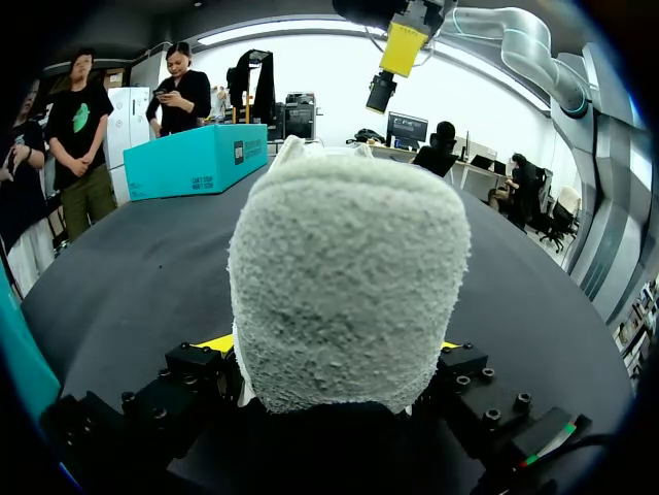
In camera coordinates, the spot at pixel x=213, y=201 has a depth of 35 cm.
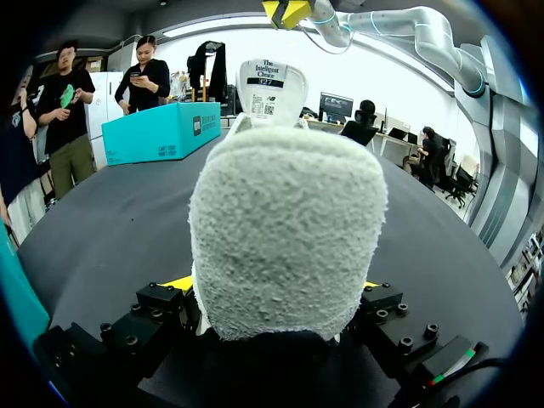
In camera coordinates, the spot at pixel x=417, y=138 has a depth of 243 cm.
